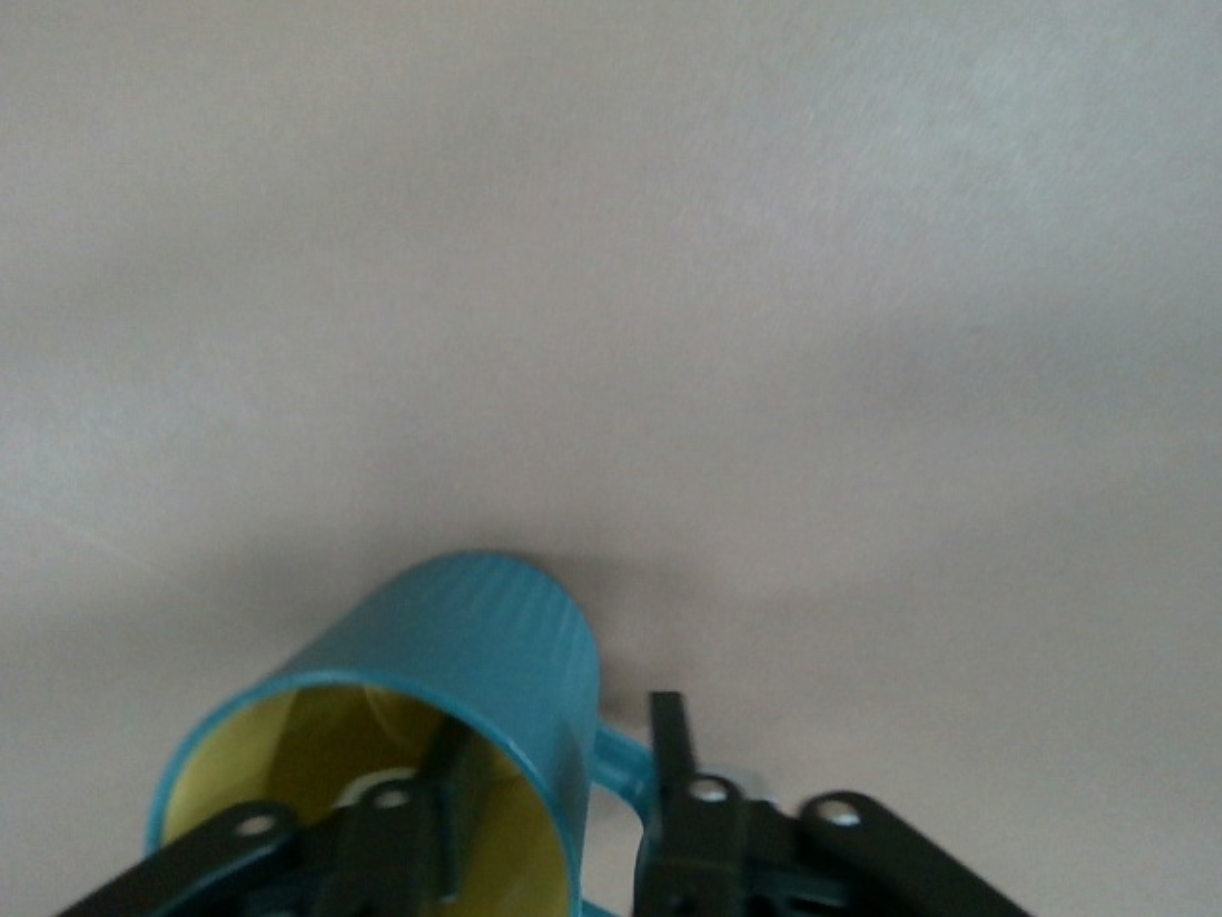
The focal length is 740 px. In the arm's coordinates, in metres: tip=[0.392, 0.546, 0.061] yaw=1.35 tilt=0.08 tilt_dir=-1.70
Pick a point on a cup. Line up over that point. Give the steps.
Cup: pixel (487, 640)
Where the gripper would land: (567, 730)
Gap right in the picture ≈ -0.016 m
Gap up in the picture ≈ 0.023 m
Picture right, in the arm's axes = (cos(yaw), sin(yaw)) = (cos(1.35), sin(1.35)) = (0.219, 0.976)
Picture up, in the arm's axes = (-sin(yaw), cos(yaw)) = (-0.976, 0.219)
Move = gap right × picture right + gap up × picture up = -0.016 × (0.219, 0.976) + 0.023 × (-0.976, 0.219) = (-0.026, -0.011) m
New position = tip + move = (0.392, 0.546) + (-0.026, -0.011) = (0.366, 0.535) m
Distance to move = √((-0.026)² + (-0.011)²) = 0.028 m
Already lined up (within 0.02 m)? 0.028 ≥ 0.02, so no
